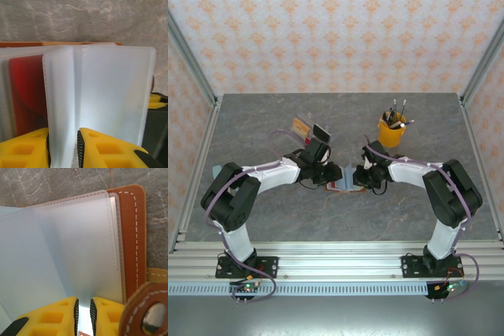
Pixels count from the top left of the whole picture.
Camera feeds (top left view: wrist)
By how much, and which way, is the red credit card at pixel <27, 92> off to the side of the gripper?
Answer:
left by 1 inch
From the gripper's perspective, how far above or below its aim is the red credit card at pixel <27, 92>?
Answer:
up by 1 inch
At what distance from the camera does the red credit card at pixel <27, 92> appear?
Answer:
4 inches
